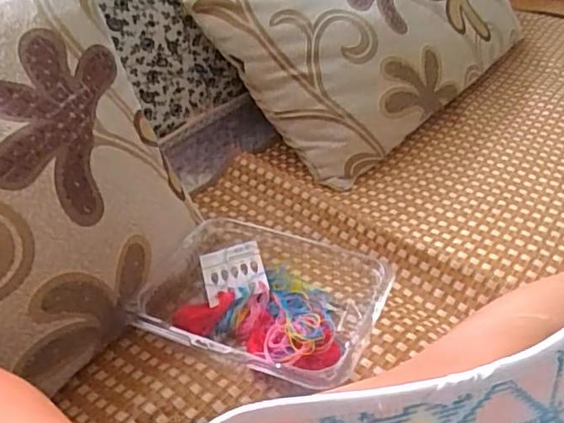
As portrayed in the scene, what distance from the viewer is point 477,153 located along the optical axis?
0.812 m

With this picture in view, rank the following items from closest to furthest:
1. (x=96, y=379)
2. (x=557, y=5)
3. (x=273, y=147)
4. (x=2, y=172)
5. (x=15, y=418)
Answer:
(x=15, y=418), (x=2, y=172), (x=96, y=379), (x=273, y=147), (x=557, y=5)

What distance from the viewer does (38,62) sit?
52.7 centimetres

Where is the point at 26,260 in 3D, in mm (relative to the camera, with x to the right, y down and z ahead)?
(-204, 38, 472)

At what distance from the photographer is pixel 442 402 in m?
0.179

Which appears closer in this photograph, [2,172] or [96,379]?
[2,172]

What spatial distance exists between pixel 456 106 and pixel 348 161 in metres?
0.261

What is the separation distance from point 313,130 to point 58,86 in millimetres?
343

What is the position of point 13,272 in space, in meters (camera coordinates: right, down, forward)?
(-0.211, 0.047, 0.466)

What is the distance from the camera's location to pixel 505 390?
7.26 inches

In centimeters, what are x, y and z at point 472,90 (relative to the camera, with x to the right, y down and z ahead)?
(33.2, -21.1, 92.6)

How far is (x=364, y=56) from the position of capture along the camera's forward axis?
2.541 ft

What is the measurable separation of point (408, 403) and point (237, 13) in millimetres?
659

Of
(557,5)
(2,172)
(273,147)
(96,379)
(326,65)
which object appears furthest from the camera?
(557,5)

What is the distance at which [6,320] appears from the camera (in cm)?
46.8

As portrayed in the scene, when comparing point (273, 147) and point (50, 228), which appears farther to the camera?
point (273, 147)

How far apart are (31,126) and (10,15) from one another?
120mm

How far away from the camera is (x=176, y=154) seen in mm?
805

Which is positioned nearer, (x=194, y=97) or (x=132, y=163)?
(x=132, y=163)

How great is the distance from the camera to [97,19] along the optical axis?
22.69 inches

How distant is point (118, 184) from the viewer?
0.546m

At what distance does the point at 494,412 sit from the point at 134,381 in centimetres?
43.0

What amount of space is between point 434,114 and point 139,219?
520 mm
